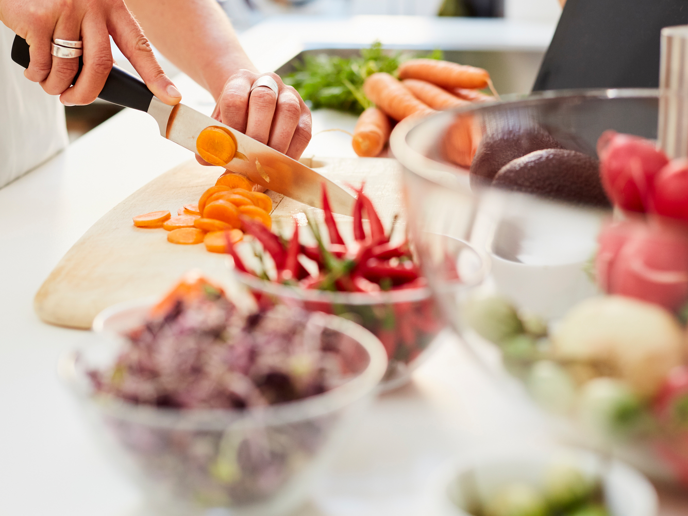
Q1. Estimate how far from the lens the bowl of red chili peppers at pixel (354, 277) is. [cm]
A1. Estimated at 68.1 centimeters.

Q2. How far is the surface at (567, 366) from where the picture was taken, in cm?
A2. I'd estimate 56.5 centimeters.

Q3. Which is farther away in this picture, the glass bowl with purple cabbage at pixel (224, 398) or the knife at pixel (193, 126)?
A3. The knife, it's more distant.

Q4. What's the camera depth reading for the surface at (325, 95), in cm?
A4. 149.5 centimeters or so.

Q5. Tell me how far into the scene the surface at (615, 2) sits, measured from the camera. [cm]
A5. About 109.0 centimeters.

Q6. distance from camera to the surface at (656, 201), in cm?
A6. The camera is 63.3 centimeters from the surface at (656, 201).

